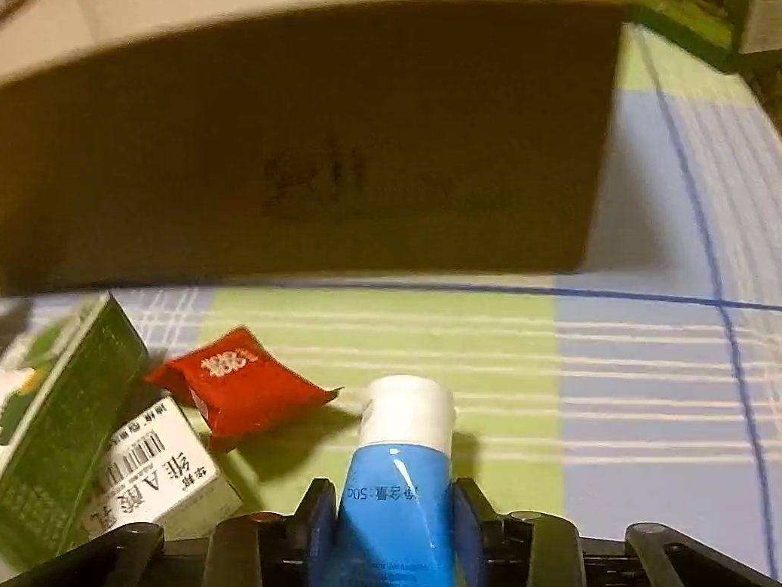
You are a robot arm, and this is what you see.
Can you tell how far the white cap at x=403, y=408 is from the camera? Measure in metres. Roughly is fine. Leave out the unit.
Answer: 0.14
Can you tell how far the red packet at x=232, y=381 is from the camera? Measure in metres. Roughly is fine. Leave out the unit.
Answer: 0.18
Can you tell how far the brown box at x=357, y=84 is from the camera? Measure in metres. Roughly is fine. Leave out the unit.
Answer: 0.16
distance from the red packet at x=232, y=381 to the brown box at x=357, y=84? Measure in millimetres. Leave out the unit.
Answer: 103
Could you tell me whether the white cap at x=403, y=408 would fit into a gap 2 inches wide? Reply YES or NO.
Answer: YES
